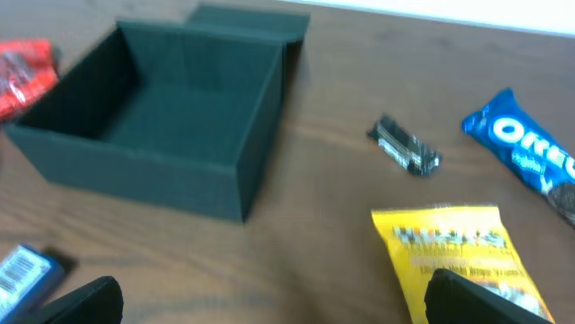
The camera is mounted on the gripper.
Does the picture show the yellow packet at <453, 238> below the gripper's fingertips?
no
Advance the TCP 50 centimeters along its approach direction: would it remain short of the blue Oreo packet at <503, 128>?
no
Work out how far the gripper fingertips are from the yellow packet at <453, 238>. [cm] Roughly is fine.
about 23 centimeters
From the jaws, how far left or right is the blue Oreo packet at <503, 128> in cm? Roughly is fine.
right by 24 centimeters
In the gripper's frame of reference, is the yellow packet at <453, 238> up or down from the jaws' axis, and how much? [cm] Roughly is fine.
down by 8 centimeters
